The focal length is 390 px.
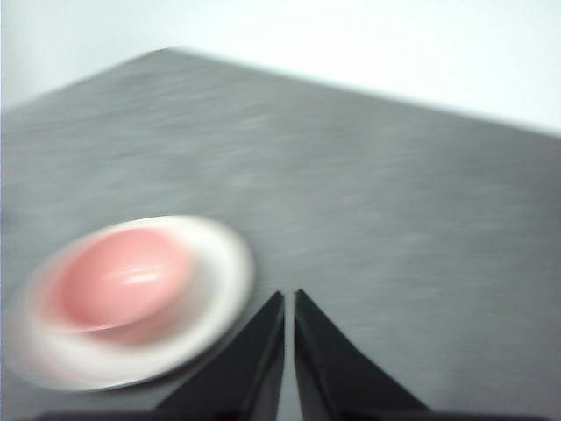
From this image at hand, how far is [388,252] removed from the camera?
449 mm

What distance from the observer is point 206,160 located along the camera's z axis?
0.599 meters

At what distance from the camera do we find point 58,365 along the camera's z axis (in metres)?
0.350

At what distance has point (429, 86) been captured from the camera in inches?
27.66

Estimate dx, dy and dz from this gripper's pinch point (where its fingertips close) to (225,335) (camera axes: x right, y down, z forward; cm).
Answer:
(-5.9, 8.9, 24.7)

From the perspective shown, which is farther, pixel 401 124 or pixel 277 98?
pixel 277 98

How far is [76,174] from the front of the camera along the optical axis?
57.8 centimetres

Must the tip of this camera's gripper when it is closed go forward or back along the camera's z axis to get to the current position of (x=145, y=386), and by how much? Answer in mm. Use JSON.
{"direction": "forward", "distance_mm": 212}

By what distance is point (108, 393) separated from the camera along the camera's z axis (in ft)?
1.085

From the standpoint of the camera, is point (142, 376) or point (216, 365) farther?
point (142, 376)

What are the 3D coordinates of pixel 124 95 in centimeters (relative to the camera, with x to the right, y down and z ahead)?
(-32.0, -22.5, 78.1)

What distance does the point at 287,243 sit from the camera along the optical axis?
1.516 ft

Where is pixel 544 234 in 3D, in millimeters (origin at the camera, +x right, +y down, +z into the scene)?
(302, 30, 466)

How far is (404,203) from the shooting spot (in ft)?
1.689

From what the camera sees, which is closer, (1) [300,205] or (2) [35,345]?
(2) [35,345]

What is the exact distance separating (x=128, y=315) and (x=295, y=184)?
0.274 metres

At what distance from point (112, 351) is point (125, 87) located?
2.029ft

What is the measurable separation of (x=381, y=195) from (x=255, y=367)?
47.0cm

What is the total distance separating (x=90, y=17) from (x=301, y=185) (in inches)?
33.83

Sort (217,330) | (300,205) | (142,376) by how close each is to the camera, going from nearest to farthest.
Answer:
(142,376)
(217,330)
(300,205)

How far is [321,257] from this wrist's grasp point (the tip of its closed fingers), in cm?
32.4

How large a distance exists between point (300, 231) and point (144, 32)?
783 mm

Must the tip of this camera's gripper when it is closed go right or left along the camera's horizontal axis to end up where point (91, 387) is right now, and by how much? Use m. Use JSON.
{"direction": "left", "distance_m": 0.160}

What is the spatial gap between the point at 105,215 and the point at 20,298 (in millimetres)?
137

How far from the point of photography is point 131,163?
59.6cm

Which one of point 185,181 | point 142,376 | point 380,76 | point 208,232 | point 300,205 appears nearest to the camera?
point 142,376

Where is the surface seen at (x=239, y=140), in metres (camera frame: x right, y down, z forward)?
(-0.078, -0.112, 0.643)
